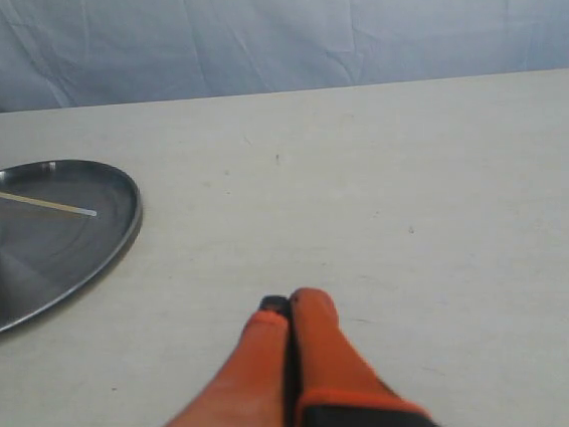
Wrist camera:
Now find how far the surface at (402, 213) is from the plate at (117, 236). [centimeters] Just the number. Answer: 25.2
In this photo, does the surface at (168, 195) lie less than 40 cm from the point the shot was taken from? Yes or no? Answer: no
